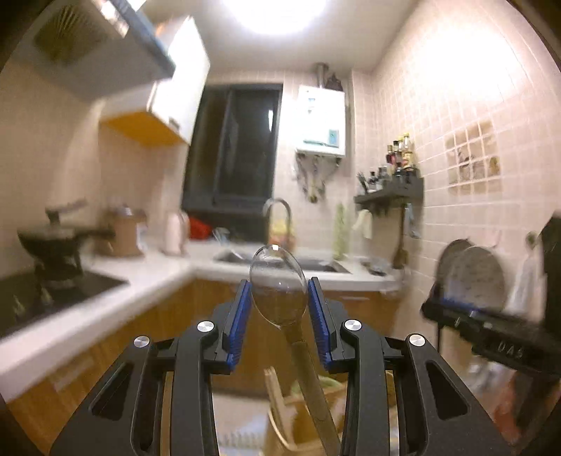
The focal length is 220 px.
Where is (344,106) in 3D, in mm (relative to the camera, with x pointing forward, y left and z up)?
(1343, -468, 930)

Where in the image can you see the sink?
(325,266)

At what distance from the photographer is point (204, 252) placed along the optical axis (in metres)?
1.285

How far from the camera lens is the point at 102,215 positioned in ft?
2.623

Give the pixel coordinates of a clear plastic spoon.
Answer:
[277,284]

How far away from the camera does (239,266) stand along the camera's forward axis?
1.026 meters

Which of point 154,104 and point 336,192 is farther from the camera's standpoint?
point 336,192

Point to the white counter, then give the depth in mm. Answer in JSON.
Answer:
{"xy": [140, 284], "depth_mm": 581}

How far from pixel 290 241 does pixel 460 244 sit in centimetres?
101.8

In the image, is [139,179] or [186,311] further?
[139,179]

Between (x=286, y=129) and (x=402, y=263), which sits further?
(x=286, y=129)

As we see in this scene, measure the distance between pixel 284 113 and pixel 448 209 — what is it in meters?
1.334

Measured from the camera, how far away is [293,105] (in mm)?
1480

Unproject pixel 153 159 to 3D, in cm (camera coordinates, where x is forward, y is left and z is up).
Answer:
(124.1, 87.8, 50.8)

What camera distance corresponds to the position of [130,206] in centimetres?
113.5

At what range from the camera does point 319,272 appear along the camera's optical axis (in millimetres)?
1059

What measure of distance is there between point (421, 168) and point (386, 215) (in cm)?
41.2

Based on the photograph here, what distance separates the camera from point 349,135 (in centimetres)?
142.5

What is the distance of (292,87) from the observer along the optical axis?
4.835 ft

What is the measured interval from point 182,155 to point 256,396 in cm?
170.8

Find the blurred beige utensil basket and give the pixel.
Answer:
(301, 421)
